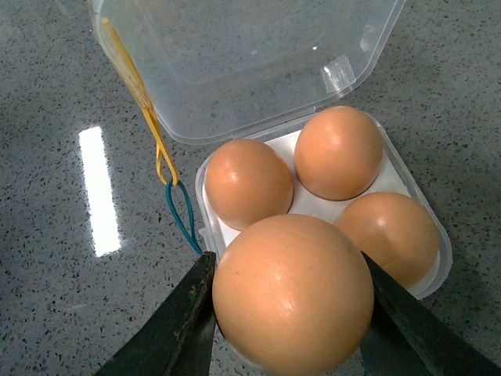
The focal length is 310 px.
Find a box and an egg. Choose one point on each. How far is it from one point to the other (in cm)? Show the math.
Box: at (230, 68), depth ≈ 23.7 cm
Egg: at (293, 293), depth ≈ 6.8 cm
Offset in the image plane ≈ 11.9 cm
Depth offset = 23.7 - 6.8 = 16.9 cm
Straight-line distance = √(offset in the image plane² + depth offset²) = √(11.9² + 16.9²) = 20.7 cm
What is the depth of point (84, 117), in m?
0.231
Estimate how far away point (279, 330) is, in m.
0.067
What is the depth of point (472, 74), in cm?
21.1
